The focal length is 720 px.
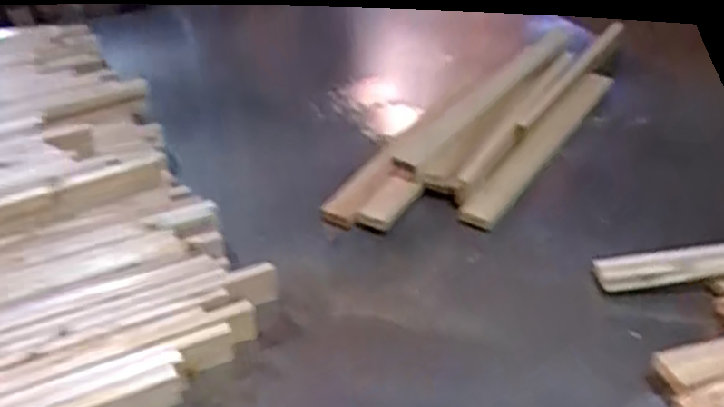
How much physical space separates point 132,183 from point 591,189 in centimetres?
54.9

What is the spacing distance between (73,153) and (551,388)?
56.1 cm

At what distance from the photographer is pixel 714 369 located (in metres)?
0.623

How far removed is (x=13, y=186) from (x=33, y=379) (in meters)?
0.243

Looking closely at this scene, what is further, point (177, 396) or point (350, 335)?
point (350, 335)

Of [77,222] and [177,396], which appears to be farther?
[77,222]

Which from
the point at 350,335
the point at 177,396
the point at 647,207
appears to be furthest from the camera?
the point at 647,207

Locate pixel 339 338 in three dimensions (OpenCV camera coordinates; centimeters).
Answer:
(-2.2, 13.2, 70.4)

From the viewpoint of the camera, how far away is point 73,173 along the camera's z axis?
0.791 metres

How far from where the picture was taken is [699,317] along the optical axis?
0.726 metres

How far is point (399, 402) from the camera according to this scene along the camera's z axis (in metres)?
0.667

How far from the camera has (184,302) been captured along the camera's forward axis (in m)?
0.687

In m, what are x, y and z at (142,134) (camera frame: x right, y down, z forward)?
(-0.272, -0.085, 0.892)

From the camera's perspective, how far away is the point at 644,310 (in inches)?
29.17

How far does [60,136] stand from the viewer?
0.829 metres

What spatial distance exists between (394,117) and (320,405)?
485 mm

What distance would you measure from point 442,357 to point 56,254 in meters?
0.406

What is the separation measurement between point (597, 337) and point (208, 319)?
38.0cm

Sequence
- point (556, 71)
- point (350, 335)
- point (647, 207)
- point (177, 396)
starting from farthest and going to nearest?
point (556, 71) → point (647, 207) → point (350, 335) → point (177, 396)

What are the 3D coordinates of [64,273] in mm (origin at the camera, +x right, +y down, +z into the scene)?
(-302, 71, 729)

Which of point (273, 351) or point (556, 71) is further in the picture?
point (556, 71)

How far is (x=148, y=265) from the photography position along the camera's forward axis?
2.395 feet

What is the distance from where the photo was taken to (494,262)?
29.80 inches
